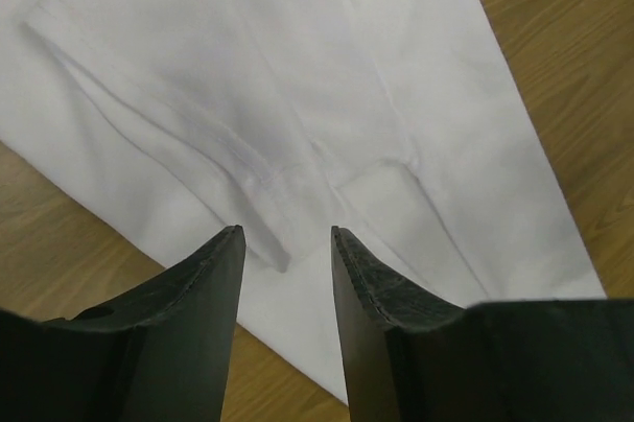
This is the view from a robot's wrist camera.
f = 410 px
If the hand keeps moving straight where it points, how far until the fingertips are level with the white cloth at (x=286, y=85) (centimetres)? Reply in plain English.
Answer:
9.4 cm forward.
